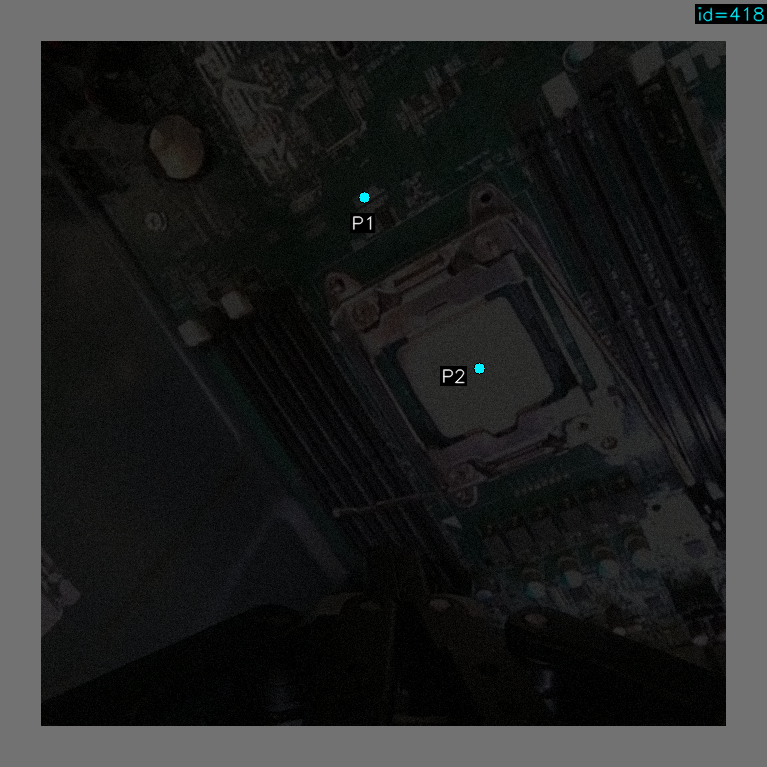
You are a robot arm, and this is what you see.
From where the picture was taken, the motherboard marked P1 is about 184 millimeters away.
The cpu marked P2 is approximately 42 millimeters in width.
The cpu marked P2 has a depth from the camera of 188 millimeters.
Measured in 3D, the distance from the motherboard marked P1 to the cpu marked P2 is 68 millimeters.
